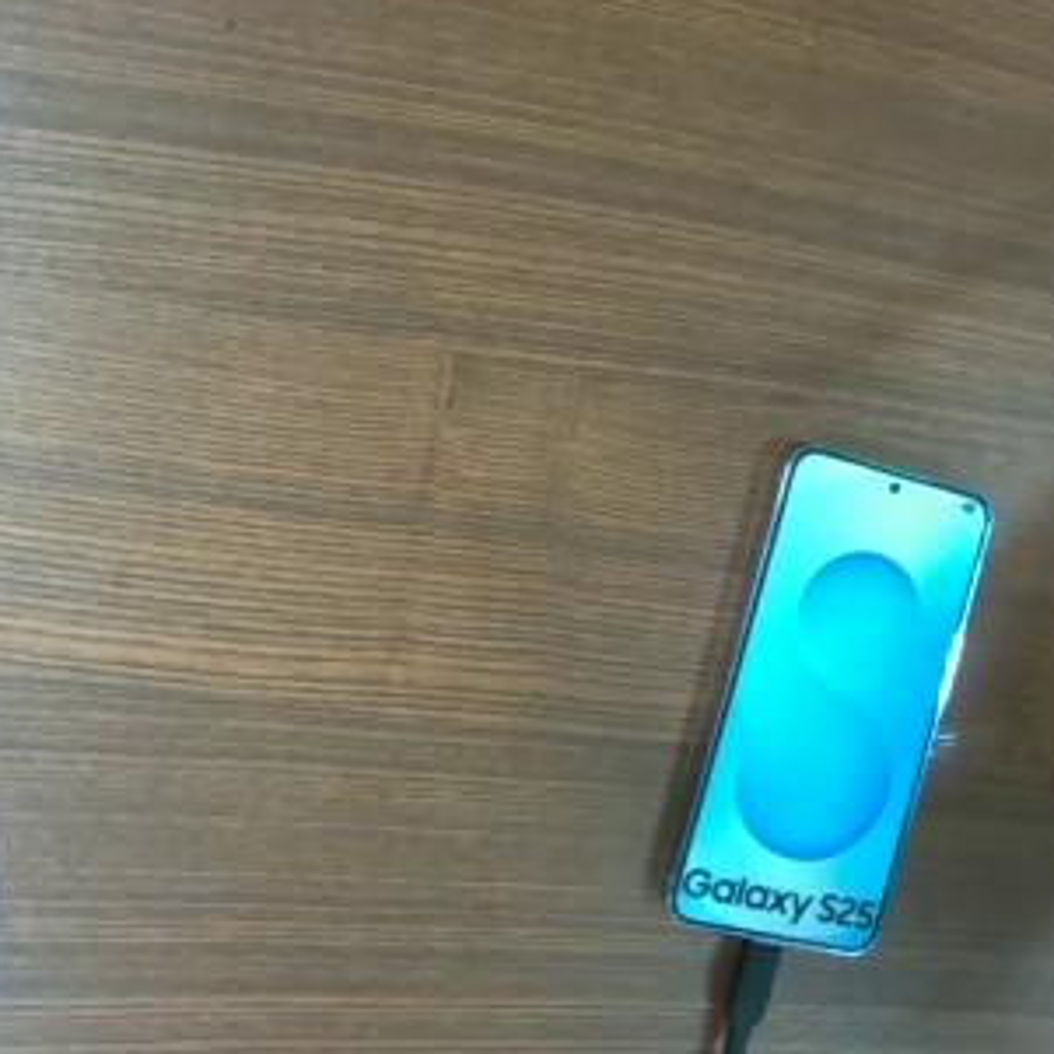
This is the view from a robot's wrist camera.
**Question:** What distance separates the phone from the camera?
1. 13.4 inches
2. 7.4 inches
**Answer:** 1. 13.4 inches

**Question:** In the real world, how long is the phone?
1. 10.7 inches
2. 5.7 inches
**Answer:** 2. 5.7 inches

